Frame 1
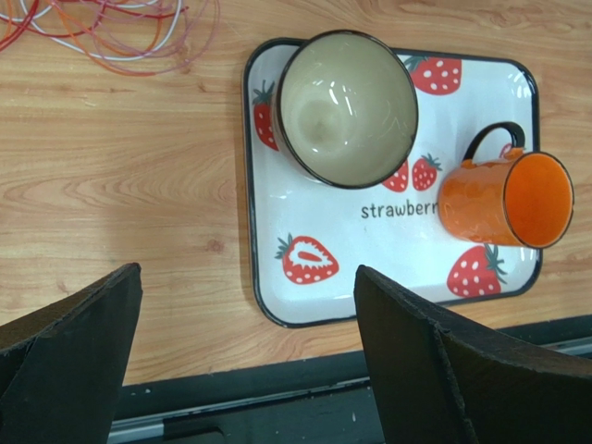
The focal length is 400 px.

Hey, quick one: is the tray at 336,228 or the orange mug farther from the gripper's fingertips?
The orange mug
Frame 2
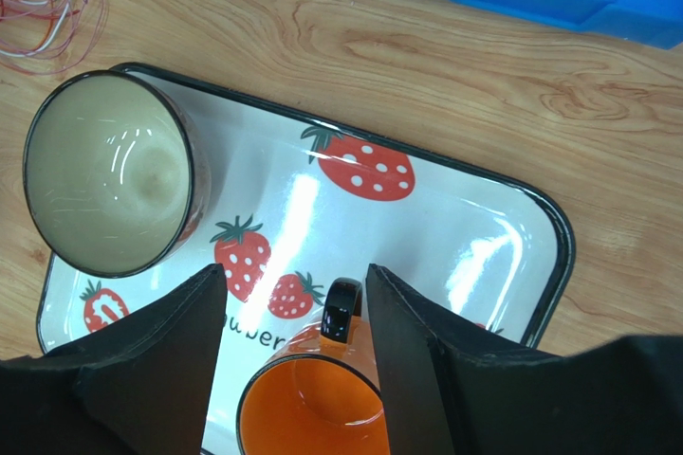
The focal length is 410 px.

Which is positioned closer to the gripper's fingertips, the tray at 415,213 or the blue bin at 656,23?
The tray
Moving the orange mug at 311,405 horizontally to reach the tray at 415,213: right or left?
Right
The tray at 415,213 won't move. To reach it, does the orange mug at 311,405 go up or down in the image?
Up
